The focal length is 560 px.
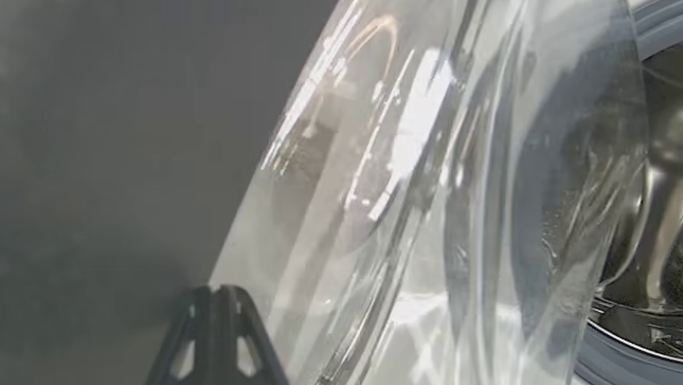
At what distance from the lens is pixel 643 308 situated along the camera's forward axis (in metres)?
0.47

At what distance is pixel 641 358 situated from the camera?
46.3 cm

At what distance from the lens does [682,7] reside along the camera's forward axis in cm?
36.3

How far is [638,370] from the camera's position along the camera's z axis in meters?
0.46
